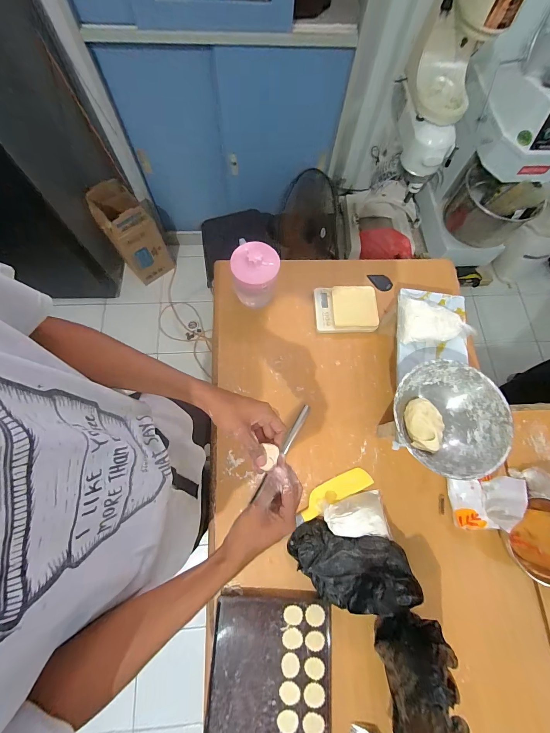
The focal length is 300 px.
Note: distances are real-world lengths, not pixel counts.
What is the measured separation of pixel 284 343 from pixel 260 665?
2.338ft

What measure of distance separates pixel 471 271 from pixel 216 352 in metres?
1.643

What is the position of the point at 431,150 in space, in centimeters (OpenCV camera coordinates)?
(58.9, -81.3, 112.8)

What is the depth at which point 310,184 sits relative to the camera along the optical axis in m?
1.371

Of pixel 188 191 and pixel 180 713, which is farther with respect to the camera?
pixel 188 191

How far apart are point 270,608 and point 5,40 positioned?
2.127 meters

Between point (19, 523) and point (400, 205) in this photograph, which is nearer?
point (19, 523)

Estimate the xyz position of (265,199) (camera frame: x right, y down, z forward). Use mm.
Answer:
(-50, -856, 1534)

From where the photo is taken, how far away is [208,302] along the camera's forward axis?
5.347 ft

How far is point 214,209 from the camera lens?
162.3 cm

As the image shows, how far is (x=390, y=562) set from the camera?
604mm

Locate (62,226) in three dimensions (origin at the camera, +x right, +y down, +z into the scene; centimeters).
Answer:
(-89.2, -58.8, 126.0)

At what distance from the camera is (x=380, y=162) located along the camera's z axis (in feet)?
4.689

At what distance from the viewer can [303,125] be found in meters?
1.245

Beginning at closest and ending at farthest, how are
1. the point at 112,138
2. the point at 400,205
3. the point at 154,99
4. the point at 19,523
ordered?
the point at 19,523 → the point at 154,99 → the point at 112,138 → the point at 400,205

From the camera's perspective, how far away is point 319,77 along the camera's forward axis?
1.059m

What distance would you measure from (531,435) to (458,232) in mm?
1186

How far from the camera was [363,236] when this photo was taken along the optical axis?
5.412 ft

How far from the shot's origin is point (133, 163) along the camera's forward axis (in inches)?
58.98

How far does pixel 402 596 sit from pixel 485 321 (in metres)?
1.770

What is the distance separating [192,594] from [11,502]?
0.249 meters

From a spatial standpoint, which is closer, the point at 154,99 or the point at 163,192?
the point at 154,99

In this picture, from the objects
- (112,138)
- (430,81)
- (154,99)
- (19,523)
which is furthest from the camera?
(112,138)
